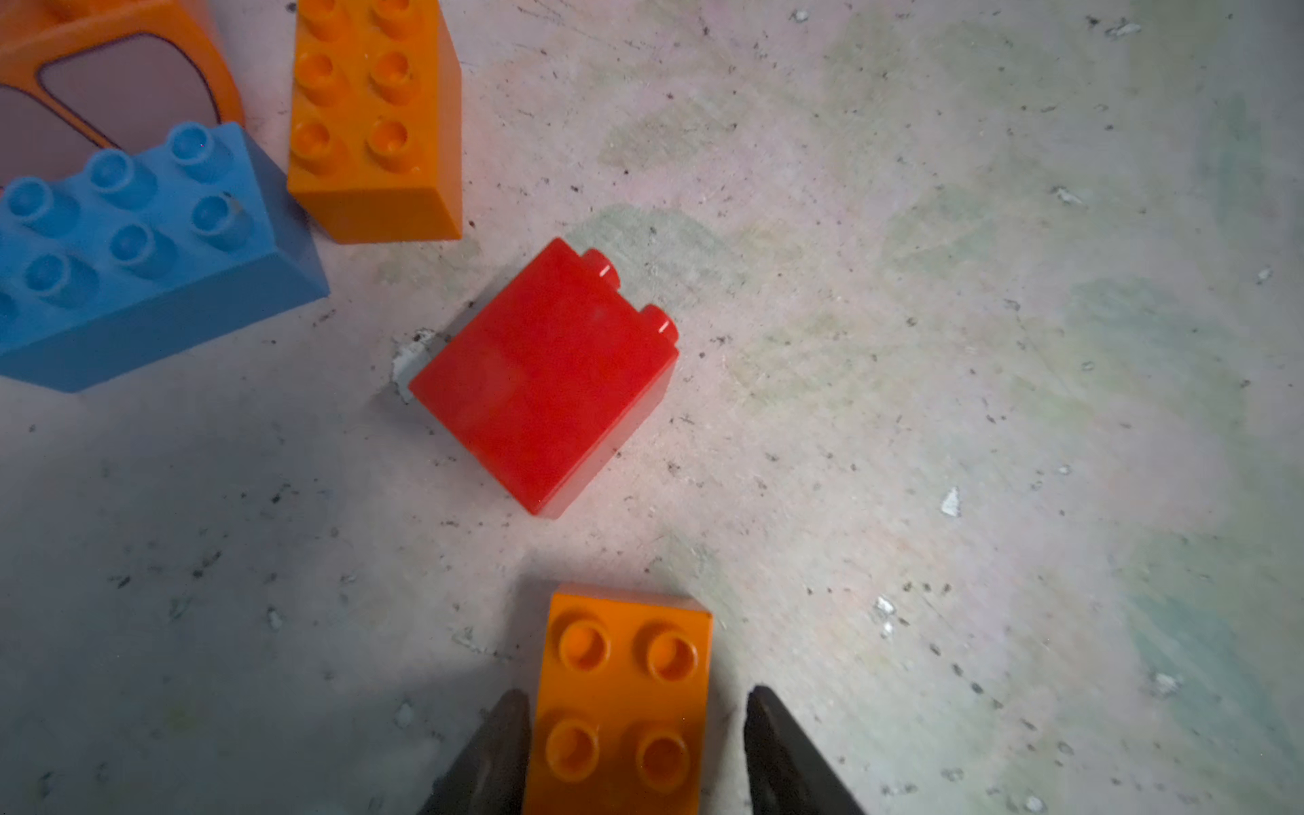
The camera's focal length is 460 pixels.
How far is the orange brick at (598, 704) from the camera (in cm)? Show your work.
Physical size ≈ 3.0 cm
Edges: (537, 699), (705, 713)
Size in the image = sqrt((705 - 537)^2 + (713 - 699)^2) = 169 px
Depth = focal length * physical size / size in the image = 460 * 3.0 / 169 = 8.2 cm
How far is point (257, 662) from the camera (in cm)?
9.9
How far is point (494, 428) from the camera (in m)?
0.079
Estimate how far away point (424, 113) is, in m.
0.101
